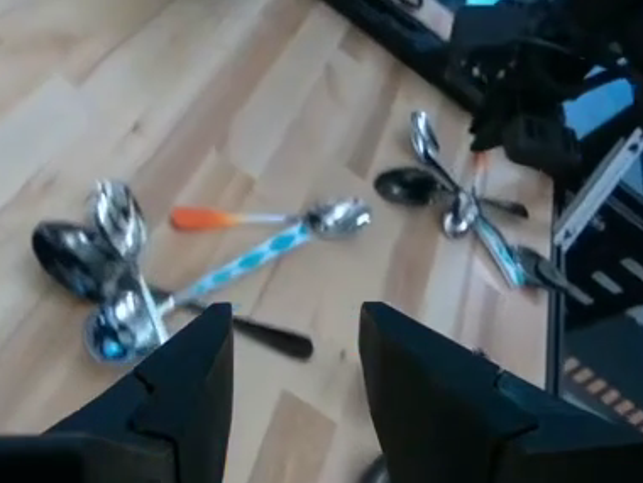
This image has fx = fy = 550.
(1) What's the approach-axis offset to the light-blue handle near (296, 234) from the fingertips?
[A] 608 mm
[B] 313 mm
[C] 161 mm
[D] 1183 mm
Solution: B
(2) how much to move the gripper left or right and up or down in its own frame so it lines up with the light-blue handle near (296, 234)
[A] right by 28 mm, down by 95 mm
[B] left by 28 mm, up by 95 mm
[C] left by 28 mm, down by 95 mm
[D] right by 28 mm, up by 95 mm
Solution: A
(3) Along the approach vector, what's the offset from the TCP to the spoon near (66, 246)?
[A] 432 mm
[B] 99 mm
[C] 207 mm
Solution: C
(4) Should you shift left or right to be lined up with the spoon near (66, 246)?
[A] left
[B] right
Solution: A
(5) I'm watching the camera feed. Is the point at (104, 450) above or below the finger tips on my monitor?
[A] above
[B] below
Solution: B
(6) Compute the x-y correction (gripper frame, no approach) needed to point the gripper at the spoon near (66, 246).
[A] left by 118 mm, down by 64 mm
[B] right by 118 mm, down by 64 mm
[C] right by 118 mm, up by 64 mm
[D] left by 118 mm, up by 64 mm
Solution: A
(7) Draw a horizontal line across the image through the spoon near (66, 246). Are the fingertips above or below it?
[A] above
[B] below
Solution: B
